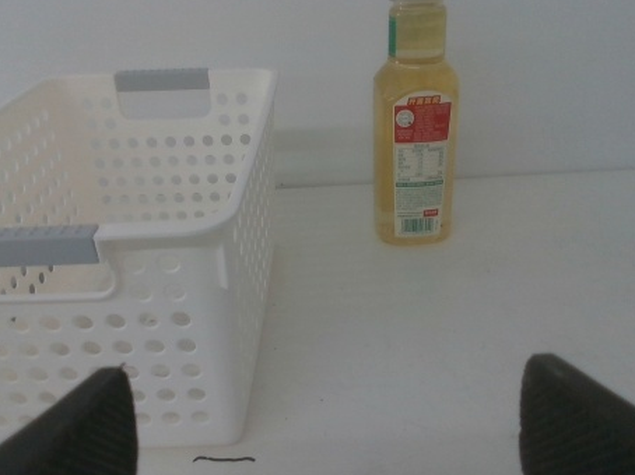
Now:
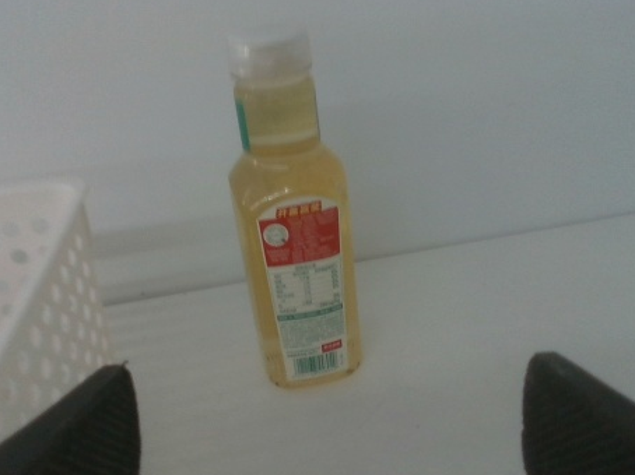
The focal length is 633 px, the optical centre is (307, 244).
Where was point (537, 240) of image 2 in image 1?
[601, 183]
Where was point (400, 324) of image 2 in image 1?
[480, 224]
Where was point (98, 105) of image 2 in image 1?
[276, 33]
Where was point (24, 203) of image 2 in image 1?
[236, 82]
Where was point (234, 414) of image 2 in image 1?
[350, 260]
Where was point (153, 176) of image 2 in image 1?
[305, 93]
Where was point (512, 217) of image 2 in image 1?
[582, 160]
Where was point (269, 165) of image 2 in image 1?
[407, 67]
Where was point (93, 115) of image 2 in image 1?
[271, 40]
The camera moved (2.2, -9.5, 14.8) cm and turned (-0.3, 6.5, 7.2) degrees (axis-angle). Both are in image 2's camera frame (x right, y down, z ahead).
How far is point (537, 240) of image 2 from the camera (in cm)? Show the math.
Same point in image 1: (601, 183)
Lens distortion: small
Corrected for the turn = (601, 183) rotated by (0.3, -6.5, -7.2) degrees = (509, 152)
Parallax in y = 152 - 240 = -88 px
Pixels from centre = 152 - 244 = -92 px
Depth = (focal length · move down - pixels from centre · move ahead) / parallax = (633 · (-9.5) - (-92) · 14.8) / (-88) = (-6013.5 - (-1361.6)) / (-88) = -4651.9 / (-88) = 52.9 cm
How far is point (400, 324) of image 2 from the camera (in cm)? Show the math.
Same point in image 1: (480, 224)
Lens distortion: small
Corrected for the turn = (480, 224) rotated by (0.3, -6.5, -7.2) degrees = (401, 205)
Parallax in y = 205 - 324 = -119 px
Pixels from centre = 205 - 244 = -39 px
Depth = (focal length · move down - pixels from centre · move ahead) / parallax = (633 · (-9.5) - (-39) · 14.8) / (-119) = (-6013.5 - (-577.2)) / (-119) = -5436.3 / (-119) = 45.7 cm
